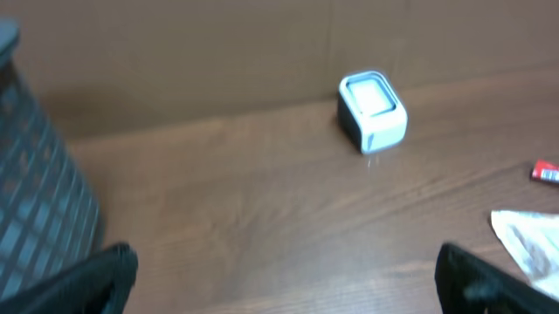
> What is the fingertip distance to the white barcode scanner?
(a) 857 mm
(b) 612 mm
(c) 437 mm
c
